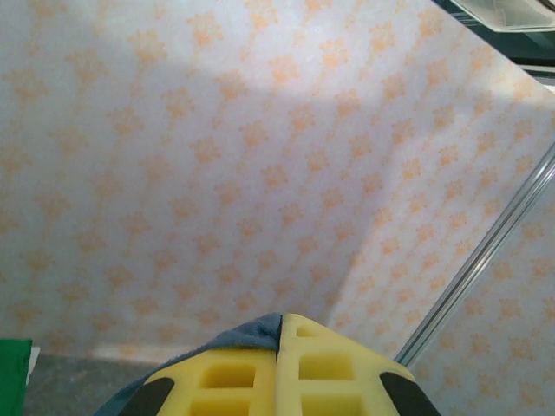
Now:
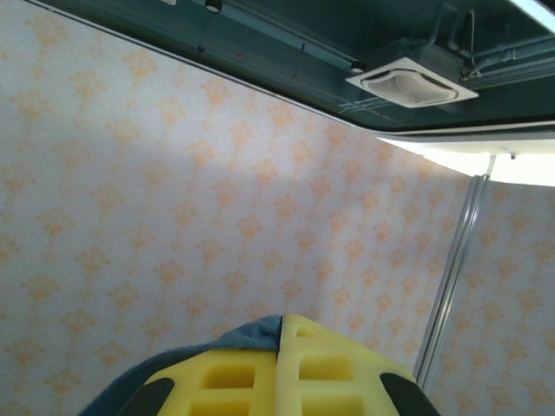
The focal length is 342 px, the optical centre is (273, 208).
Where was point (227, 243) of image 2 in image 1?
[274, 131]
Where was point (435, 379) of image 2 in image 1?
[454, 319]
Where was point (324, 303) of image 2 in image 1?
[363, 221]
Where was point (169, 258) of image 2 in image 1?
[208, 136]
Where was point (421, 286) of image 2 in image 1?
[470, 226]
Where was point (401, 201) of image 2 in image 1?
[480, 125]
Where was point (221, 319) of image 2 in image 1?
[252, 213]
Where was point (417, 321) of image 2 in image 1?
[453, 260]
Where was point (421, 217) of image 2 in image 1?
[496, 150]
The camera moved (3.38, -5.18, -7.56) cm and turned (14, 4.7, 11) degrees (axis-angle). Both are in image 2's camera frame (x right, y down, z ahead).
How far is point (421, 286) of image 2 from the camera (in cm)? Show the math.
Match in image 1: (470, 226)
Lens distortion: small
Corrected for the turn = (470, 226) rotated by (-14, -4.7, -11) degrees = (447, 274)
Disparity in x = 447 − 421 = 26 px
Pixels from centre = 447 − 273 = 174 px
Depth = (focal length × move right − pixels from centre × move ahead) ÷ disparity = (342 × 3.38 − 174 × (-7.56)) ÷ 26 = (1155.96 − (-1315.44)) ÷ 26 = 2471.4 ÷ 26 = 95.1 cm
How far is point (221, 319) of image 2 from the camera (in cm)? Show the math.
Match in image 1: (252, 213)
Lens distortion: small
Corrected for the turn = (252, 213) rotated by (-14, -4.7, -11) degrees = (232, 305)
Disparity in y = 305 − 319 = -14 px
Pixels from centre = 305 − 208 = 97 px
Depth = (focal length × move down − pixels from centre × move ahead) ÷ disparity = (342 × (-5.18) − 97 × (-7.56)) ÷ (-14) = (-1771.56 − (-733.32)) ÷ (-14) = -1038.24 ÷ (-14) = 74.2 cm
